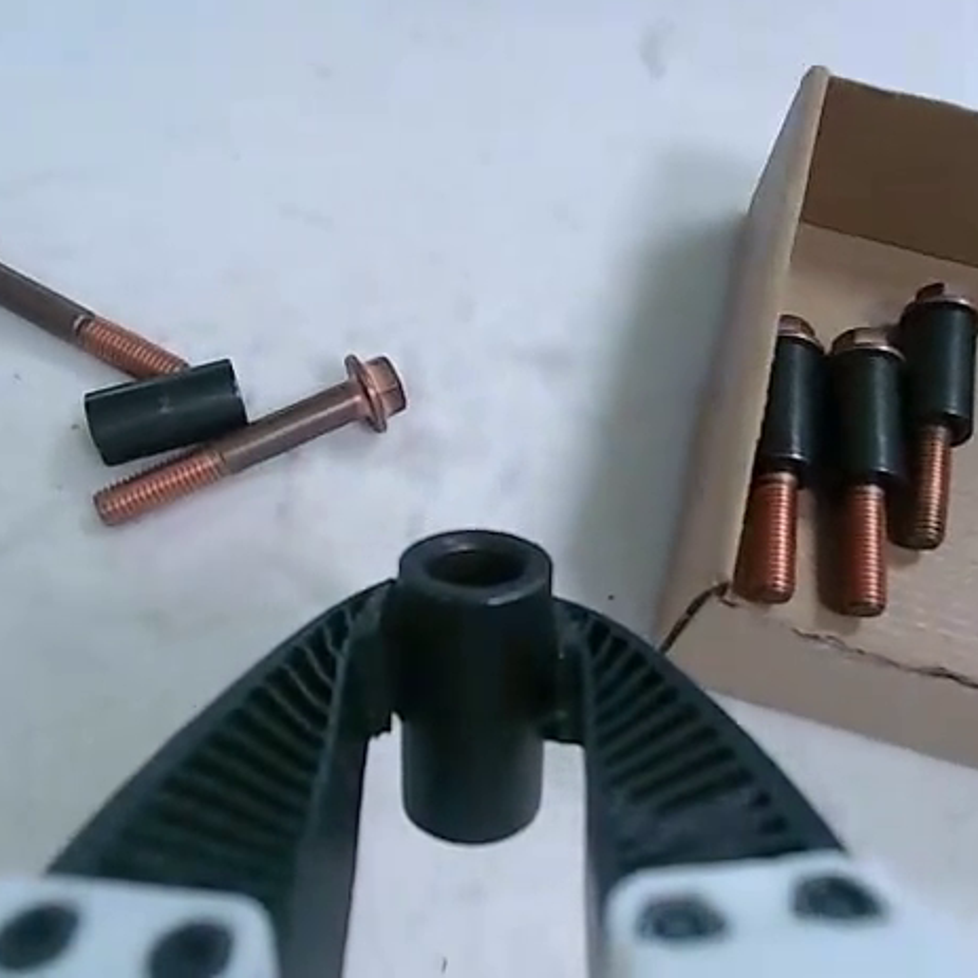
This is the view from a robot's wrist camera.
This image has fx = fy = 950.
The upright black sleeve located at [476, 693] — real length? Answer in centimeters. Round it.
Approximately 4 cm
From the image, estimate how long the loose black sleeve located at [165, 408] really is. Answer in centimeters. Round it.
Approximately 3 cm
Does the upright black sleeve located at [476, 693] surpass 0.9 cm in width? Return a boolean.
True
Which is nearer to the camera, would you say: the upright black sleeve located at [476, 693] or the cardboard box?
The upright black sleeve
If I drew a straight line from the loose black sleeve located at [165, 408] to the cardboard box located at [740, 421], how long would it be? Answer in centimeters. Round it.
Approximately 13 cm
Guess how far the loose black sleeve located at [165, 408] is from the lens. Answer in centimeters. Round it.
Approximately 22 cm
